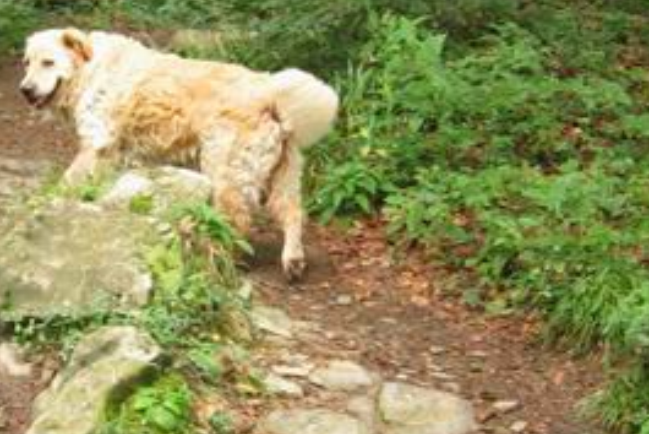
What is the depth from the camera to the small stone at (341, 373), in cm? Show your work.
Edges: (309, 374), (374, 377)
Real span across the line of sight ≈ 35.7 cm
Apparent span = √((374 - 309)² + (377 - 374)²) = 65 px
Focal length ≈ 1140 px
Depth = focal length × real span / apparent span = 1140 × 35.7 / 65 = 626.1 cm
